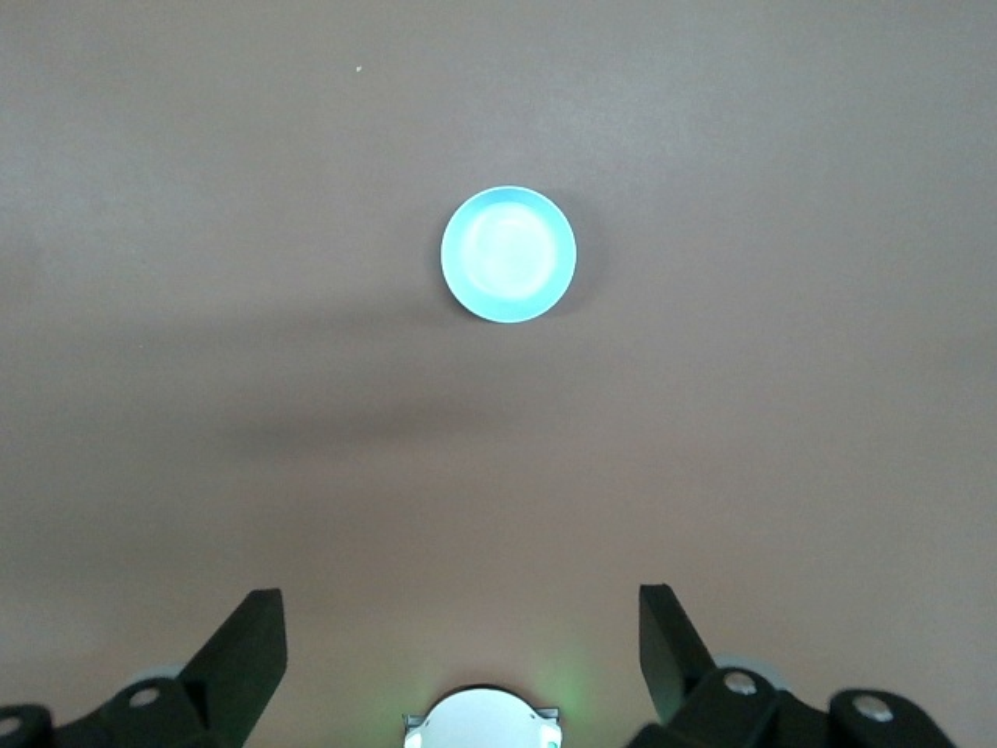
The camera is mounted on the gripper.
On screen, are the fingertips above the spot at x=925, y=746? Yes.
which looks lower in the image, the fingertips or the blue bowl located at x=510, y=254 The fingertips.
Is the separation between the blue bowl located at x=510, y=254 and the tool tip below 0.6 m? Yes.
